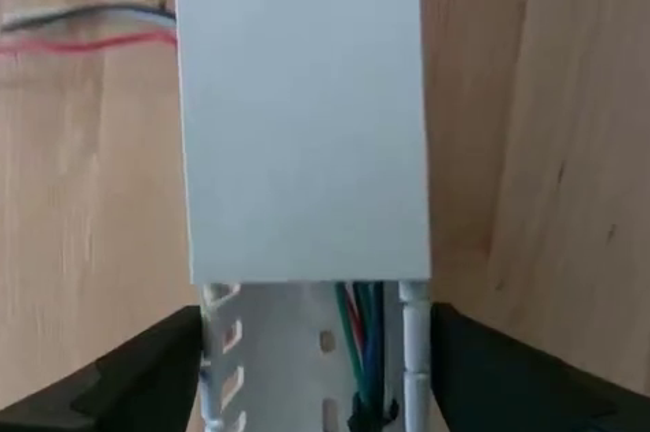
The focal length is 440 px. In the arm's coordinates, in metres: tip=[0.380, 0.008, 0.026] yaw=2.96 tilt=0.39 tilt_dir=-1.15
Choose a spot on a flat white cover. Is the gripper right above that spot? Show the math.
Flat white cover: at (304, 137)
Going straight down, the gripper lands at: (318, 315)
Error right in the picture ≈ 0.003 m
Error up in the picture ≈ 0.041 m
Picture right, in the arm's axes = (cos(yaw), sin(yaw)) = (cos(2.96), sin(2.96)) = (-0.984, 0.181)
Picture up, in the arm's axes = (-sin(yaw), cos(yaw)) = (-0.181, -0.984)
Move = error right · picture right + error up · picture up = 0.003 · (-0.984, 0.181) + 0.041 · (-0.181, -0.984) = (-0.010, -0.040) m
Target = tip + move = (0.380, 0.008) + (-0.010, -0.040) = (0.370, -0.032) m
Length of the move = √((-0.010)² + (-0.040)²) = 0.041 m
Lined up (within 0.02 m)? 0.041 ≥ 0.02, so no
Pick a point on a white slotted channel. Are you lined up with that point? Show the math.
White slotted channel: at (305, 397)
Going straight down, the gripper lands at: (318, 315)
Error right in the picture ≈ -0.004 m
Error up in the picture ≈ -0.024 m
Picture right, in the arm's axes = (cos(yaw), sin(yaw)) = (cos(2.96), sin(2.96)) = (-0.984, 0.181)
Picture up, in the arm's axes = (-sin(yaw), cos(yaw)) = (-0.181, -0.984)
Move = error right · picture right + error up · picture up = -0.004 · (-0.984, 0.181) + (-0.024) · (-0.181, -0.984) = (0.008, 0.023) m
Target = tip + move = (0.380, 0.008) + (0.008, 0.023) = (0.388, 0.031) m
Length of the move = √(0.008² + 0.023²) = 0.024 m
Lined up (within 0.02 m)? 0.024 ≥ 0.02, so no
